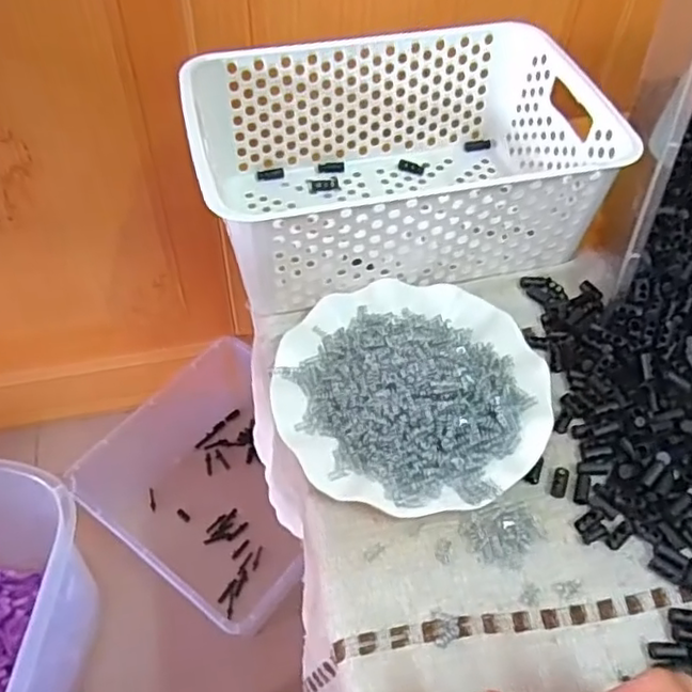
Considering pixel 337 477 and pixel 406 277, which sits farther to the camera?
pixel 406 277

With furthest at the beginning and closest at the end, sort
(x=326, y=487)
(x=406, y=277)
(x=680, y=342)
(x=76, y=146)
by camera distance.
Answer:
(x=76, y=146), (x=406, y=277), (x=680, y=342), (x=326, y=487)

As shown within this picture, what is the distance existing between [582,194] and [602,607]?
27.5 cm

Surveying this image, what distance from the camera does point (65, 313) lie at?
84.9 centimetres

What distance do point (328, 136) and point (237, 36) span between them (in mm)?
131

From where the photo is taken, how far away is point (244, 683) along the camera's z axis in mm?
798

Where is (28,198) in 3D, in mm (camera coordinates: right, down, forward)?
(-335, -156, 717)

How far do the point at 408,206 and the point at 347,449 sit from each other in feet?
0.541

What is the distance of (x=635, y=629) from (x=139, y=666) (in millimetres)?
620

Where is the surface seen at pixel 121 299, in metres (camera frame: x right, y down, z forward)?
(-0.282, -0.058, 0.853)

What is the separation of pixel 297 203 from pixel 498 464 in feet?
0.981

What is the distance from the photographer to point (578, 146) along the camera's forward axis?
1.789ft

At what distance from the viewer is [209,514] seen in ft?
3.081

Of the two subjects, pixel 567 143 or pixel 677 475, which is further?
pixel 567 143

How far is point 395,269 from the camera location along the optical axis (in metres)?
0.520

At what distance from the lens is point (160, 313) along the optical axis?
0.888 metres

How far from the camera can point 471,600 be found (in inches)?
15.42

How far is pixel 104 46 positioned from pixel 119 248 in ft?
0.802

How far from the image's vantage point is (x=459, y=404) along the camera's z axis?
0.431 metres

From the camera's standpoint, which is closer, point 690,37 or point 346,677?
point 346,677

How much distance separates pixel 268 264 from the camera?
46.7cm

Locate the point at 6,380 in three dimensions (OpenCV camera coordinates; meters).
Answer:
(-0.453, 0.046, 0.909)

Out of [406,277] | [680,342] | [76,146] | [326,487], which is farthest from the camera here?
[76,146]
